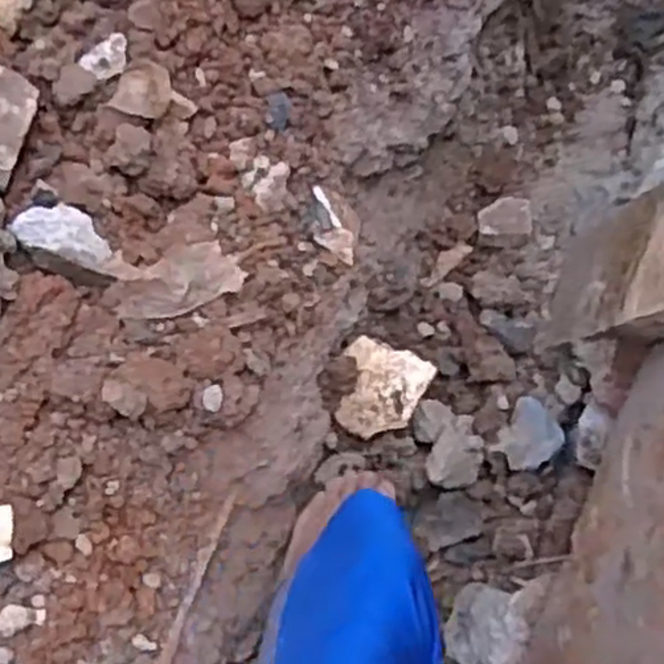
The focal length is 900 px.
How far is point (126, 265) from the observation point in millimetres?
958

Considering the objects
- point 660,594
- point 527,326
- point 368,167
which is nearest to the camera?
point 660,594

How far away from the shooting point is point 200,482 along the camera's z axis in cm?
103.7

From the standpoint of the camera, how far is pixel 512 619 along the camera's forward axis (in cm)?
108.2

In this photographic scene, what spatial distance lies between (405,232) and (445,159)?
148 mm

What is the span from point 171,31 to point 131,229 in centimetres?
22.3

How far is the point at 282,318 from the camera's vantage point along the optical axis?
3.410 feet

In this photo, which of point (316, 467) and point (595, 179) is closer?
point (316, 467)

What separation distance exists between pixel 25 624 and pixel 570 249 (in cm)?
95.2

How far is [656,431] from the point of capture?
0.975 metres

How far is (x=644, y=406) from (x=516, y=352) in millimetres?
299

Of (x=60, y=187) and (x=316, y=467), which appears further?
(x=316, y=467)

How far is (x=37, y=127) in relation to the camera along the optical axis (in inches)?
37.15

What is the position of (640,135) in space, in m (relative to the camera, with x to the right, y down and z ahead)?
(0.443, -0.281, 1.376)

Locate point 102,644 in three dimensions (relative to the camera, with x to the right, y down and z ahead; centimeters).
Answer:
(-24.9, 34.0, 93.9)

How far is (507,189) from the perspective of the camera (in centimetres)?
144.8

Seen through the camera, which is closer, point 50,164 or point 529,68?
point 50,164

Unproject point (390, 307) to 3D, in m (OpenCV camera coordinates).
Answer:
(0.078, -0.032, 1.234)

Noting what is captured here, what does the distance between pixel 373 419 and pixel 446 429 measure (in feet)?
0.361

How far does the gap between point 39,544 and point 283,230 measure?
1.456 ft

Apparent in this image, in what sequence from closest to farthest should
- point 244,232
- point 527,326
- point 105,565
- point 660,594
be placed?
point 660,594 → point 105,565 → point 244,232 → point 527,326

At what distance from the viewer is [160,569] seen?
3.210 feet

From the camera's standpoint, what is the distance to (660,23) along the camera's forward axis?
146.7 centimetres
